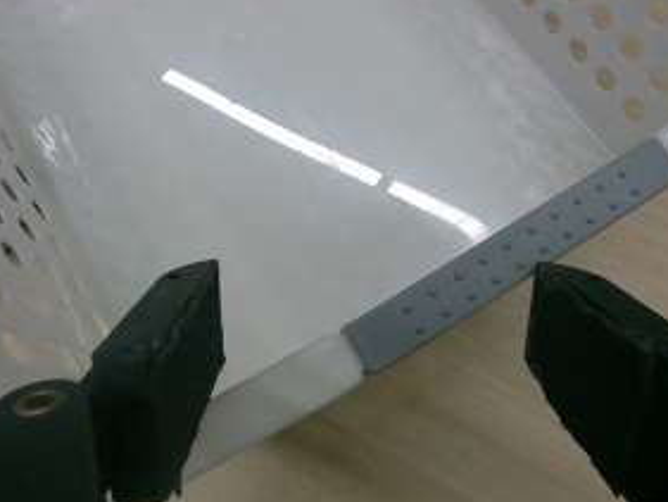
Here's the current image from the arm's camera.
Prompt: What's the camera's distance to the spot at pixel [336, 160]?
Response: 7.8in

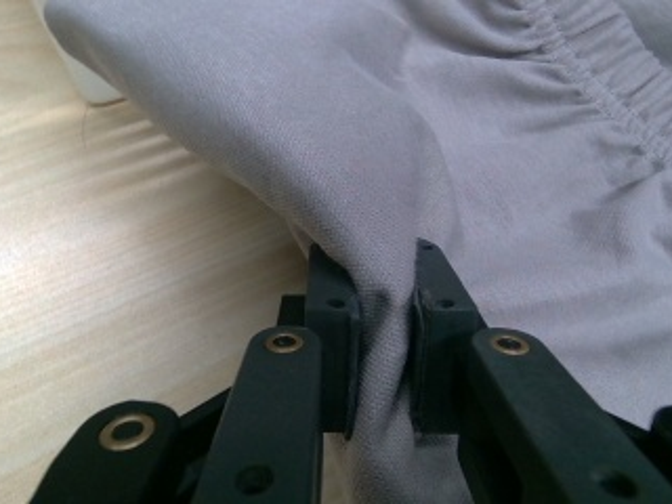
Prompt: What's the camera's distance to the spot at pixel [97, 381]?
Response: 5.4in

